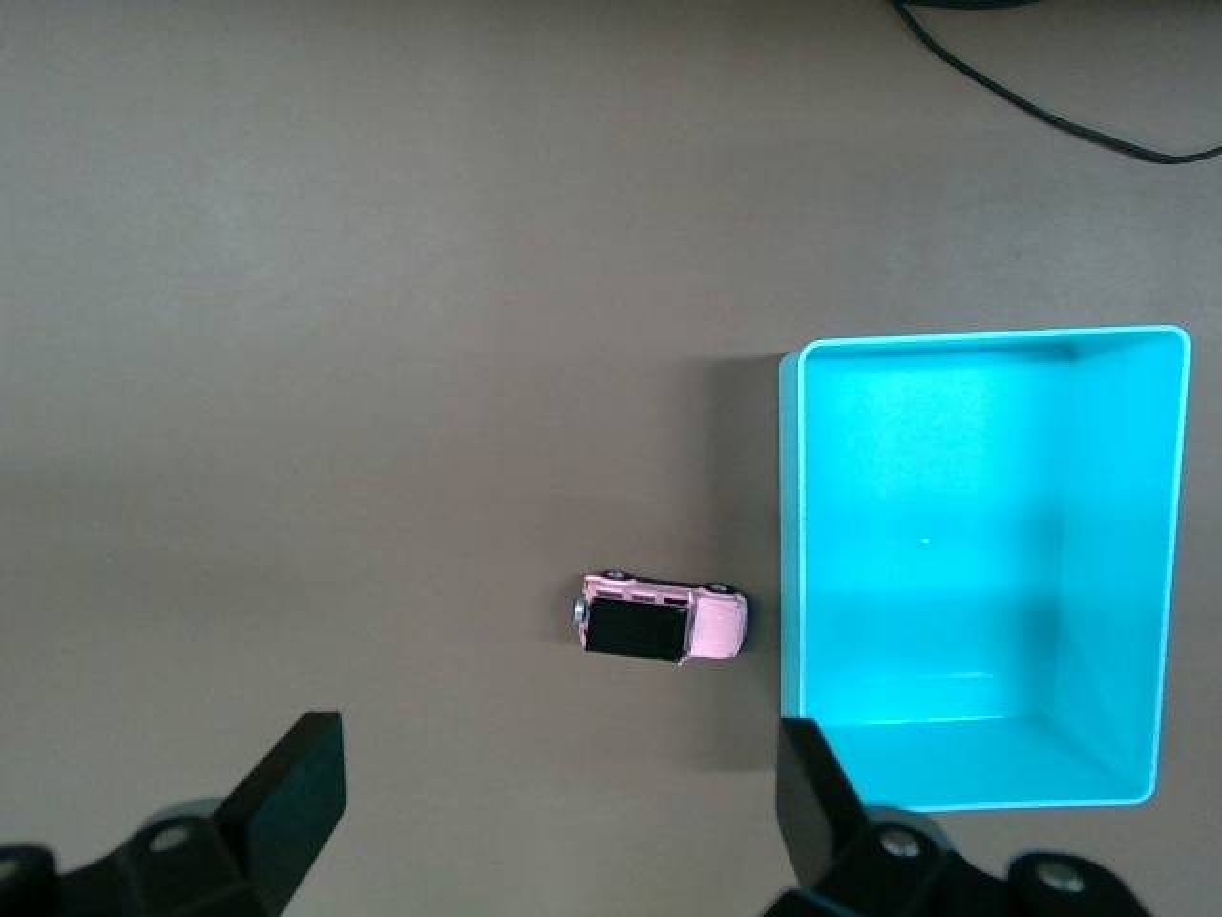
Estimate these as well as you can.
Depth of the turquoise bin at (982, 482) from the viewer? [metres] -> 0.559 metres or so.
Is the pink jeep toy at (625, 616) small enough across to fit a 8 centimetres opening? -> Yes.
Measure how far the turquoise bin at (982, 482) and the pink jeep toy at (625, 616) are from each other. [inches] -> My estimate is 11.4 inches.
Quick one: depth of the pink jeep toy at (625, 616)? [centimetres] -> Roughly 52.8 centimetres from the viewpoint.
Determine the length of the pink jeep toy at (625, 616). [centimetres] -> around 12.9 centimetres
